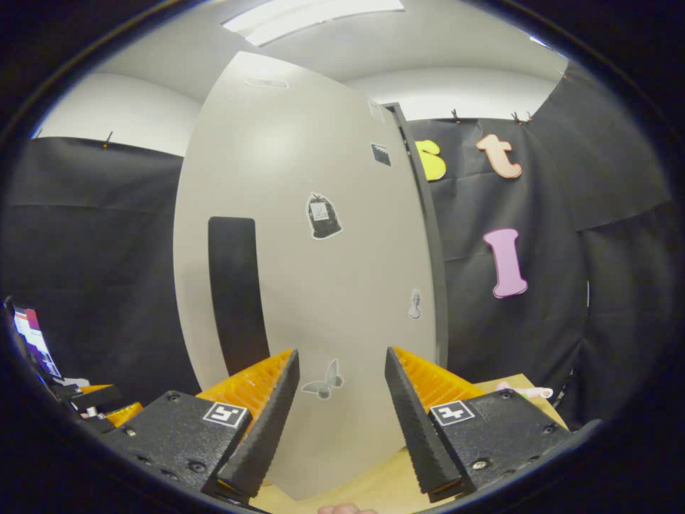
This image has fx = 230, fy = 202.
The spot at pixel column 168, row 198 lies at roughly 936 mm from the camera.
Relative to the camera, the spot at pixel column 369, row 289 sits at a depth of 263 mm.
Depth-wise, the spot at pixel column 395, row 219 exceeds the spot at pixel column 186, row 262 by 189 mm.
